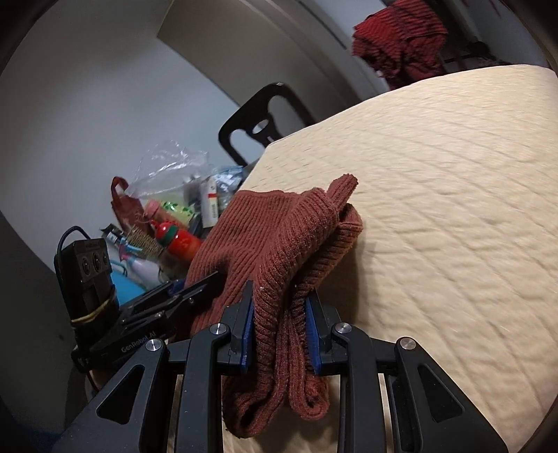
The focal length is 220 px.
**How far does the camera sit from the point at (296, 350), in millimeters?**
Maybe 93 millimeters.

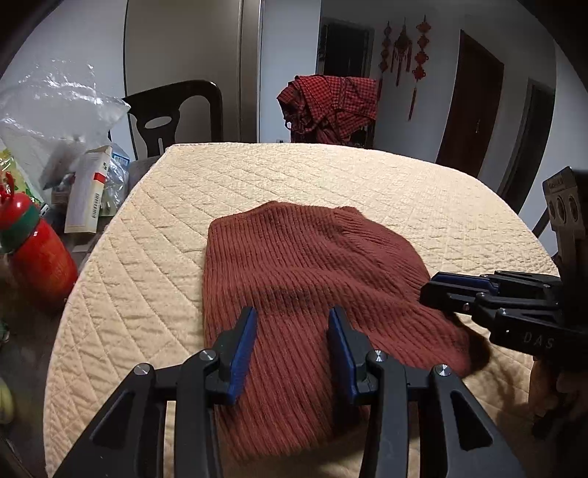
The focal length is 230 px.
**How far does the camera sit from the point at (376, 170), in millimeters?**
Maybe 411 millimeters.

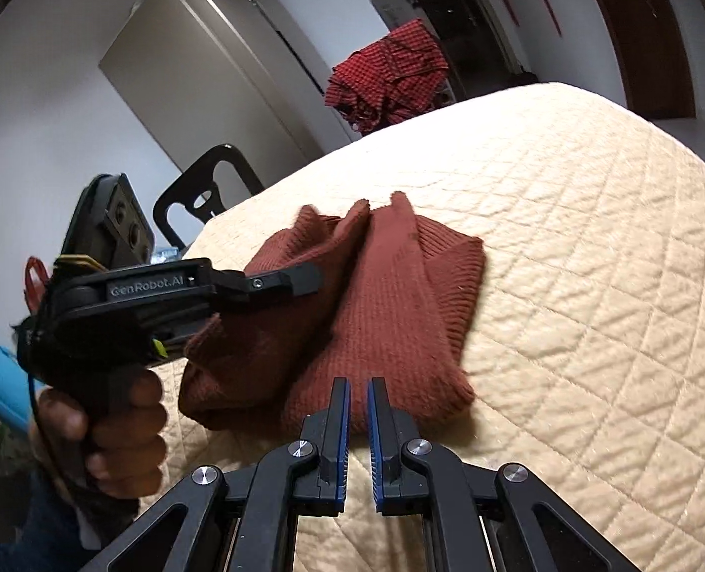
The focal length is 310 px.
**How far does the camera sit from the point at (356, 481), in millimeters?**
Maybe 129 millimeters.

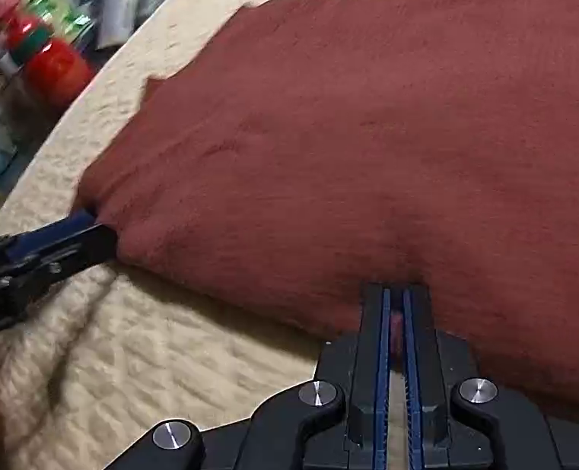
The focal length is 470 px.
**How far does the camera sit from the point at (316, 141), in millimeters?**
Maybe 174 millimeters.

